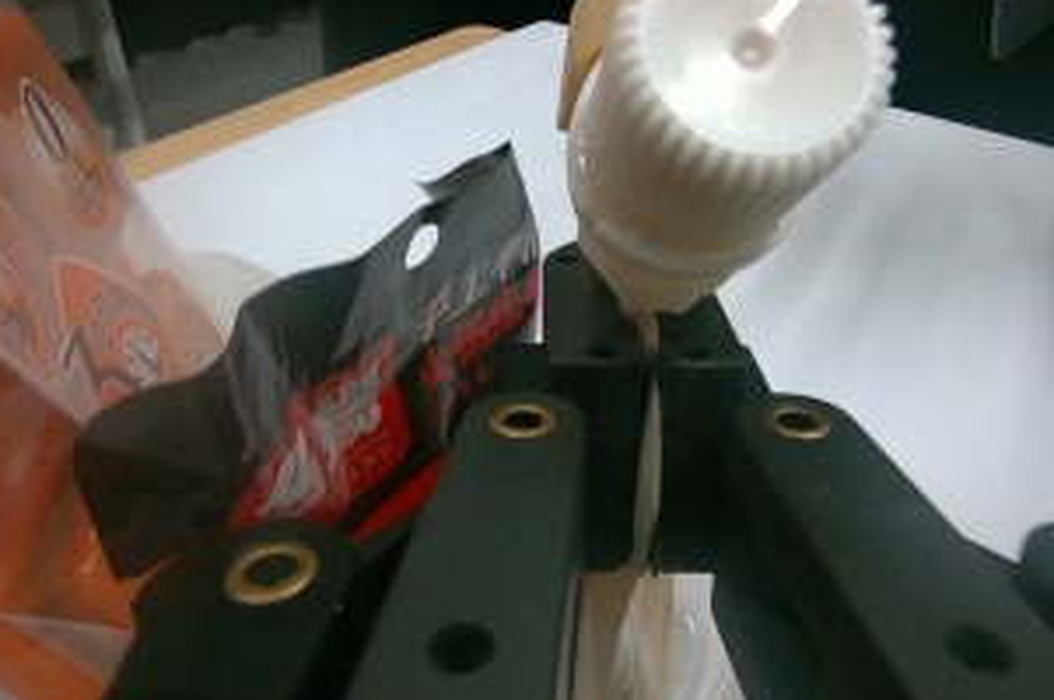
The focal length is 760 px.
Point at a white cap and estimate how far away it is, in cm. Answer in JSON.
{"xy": [730, 71], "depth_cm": 7.2}
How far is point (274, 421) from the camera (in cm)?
10.3
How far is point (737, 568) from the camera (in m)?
0.081
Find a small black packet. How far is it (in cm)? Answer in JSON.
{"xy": [344, 376], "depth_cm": 11.8}
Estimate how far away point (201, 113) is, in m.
2.000
